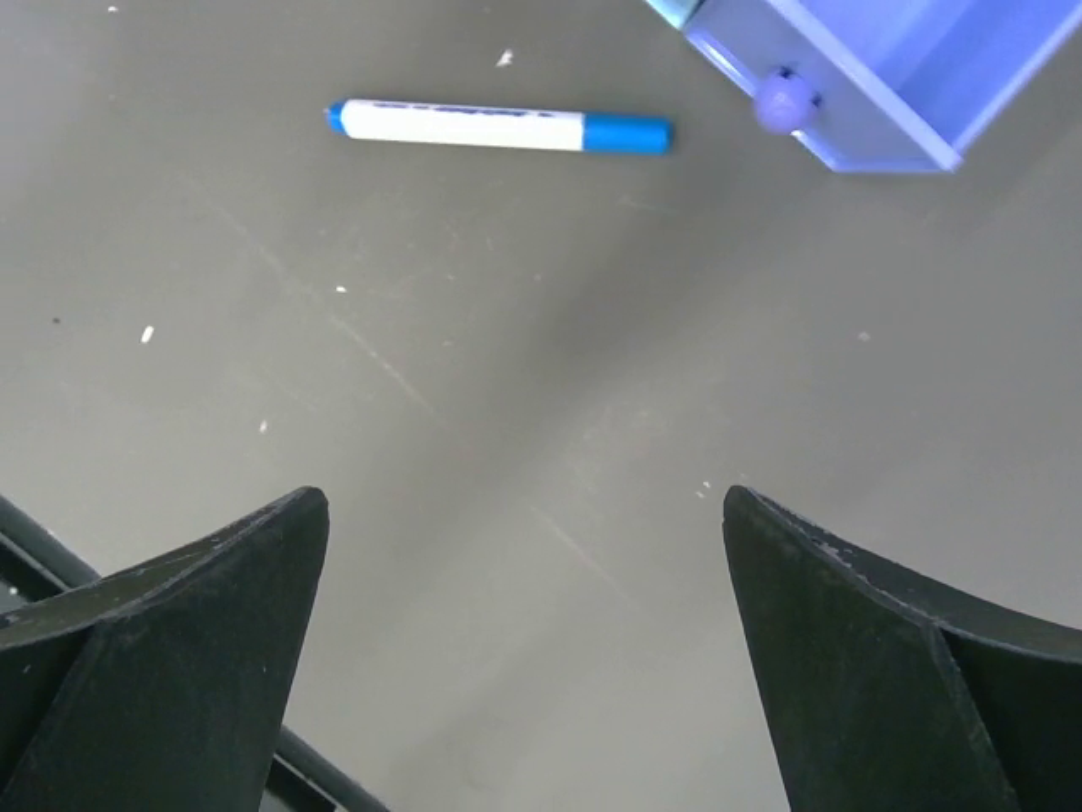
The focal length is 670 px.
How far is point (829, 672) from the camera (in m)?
0.097
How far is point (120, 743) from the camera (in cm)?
7.5
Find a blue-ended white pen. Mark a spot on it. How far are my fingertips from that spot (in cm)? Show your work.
Where the fingertips would meet: pixel (524, 501), depth ≈ 14.9 cm
Blue-ended white pen: pixel (362, 119), depth ≈ 23.8 cm
Ahead = object depth − fingertip depth = 23.8 − 14.9 = 8.9 cm
Right of the fingertips ≈ -6.1 cm
Down from the fingertips ≈ -12.6 cm
Straight-line distance = √(ahead² + right² + down²) = √(8.9² + (-6.1)² + (-12.6)²) = 16.6 cm
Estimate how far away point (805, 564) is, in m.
0.104
